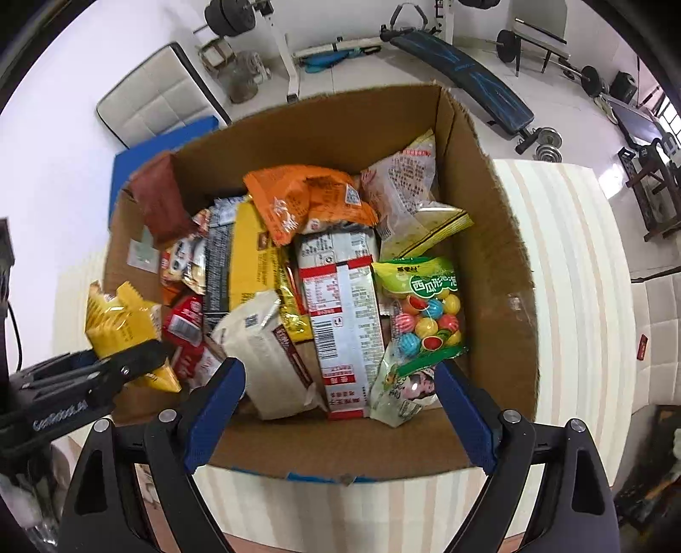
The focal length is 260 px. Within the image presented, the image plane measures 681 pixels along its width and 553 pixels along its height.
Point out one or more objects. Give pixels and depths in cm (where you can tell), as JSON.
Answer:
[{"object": "candy-ball bag", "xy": [425, 314], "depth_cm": 18.3}, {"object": "white chair", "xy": [157, 101], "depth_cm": 51.7}, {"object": "striped table", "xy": [574, 272]}, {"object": "orange bag", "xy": [306, 203], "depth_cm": 19.1}]

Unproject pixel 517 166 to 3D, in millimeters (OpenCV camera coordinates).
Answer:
(211, -144, 233)

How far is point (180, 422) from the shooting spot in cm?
6.3

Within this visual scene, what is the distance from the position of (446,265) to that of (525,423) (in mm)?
151

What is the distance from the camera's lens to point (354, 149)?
20.1 centimetres

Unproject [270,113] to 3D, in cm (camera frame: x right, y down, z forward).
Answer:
(-5.0, -12.8, 15.7)

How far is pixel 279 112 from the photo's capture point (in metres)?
0.157

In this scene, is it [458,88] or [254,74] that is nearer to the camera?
[458,88]

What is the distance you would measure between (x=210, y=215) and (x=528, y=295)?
26.9 centimetres

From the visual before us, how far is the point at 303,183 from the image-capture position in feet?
0.609

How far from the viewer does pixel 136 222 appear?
0.213 metres

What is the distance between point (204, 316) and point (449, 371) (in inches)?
8.97

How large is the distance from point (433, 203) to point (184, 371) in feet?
0.912

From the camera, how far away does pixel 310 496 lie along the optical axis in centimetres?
20.7

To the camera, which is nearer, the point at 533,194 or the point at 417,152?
the point at 417,152

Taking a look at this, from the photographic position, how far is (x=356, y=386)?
20.3 cm

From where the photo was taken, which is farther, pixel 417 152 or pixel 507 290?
pixel 417 152

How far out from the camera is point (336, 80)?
1.206 m
